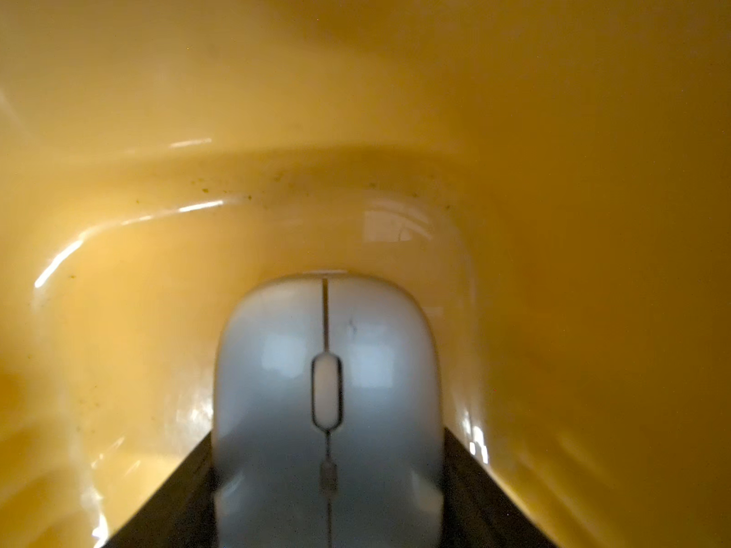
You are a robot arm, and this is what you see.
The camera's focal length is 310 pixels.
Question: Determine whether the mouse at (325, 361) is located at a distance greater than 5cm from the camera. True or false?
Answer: true

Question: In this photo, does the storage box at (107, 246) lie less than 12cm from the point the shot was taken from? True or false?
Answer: true

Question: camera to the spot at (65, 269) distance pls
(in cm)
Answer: about 7.5cm

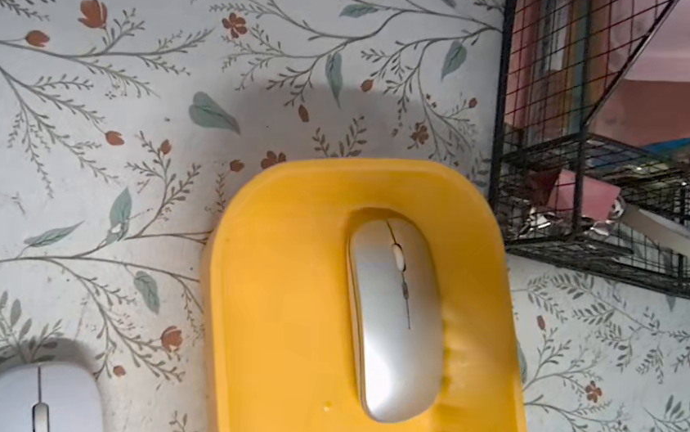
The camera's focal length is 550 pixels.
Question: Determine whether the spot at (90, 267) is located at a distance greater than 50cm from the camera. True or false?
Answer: false

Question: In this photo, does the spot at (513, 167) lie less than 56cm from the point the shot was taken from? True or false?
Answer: true

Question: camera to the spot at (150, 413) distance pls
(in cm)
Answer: about 27.4cm

